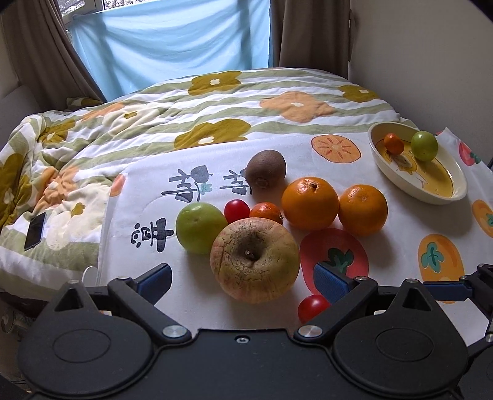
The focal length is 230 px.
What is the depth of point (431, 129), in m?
0.744
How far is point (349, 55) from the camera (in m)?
1.118
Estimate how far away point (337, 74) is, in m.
1.263
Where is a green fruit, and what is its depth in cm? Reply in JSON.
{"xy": [424, 145], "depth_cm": 27.8}
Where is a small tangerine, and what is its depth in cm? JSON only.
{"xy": [393, 143], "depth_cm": 29.8}
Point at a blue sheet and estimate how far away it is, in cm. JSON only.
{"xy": [173, 40], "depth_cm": 110.0}
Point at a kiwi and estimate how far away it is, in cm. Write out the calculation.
Location: (266, 168)
Opposite edges: (244, 169), (286, 169)
Apparent size = 286 - 244 = 42 px
Real size ≈ 5.1 cm
Distance = focal length × real size / apparent size = 230 × 5.1 / 42 = 27.9 cm
